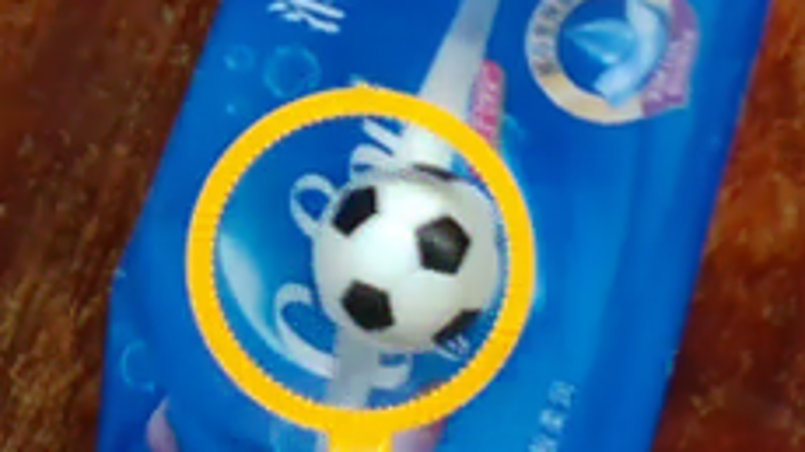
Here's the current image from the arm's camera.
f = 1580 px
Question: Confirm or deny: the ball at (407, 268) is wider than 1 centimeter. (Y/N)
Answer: Y

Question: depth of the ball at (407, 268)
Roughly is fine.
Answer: around 28 centimeters

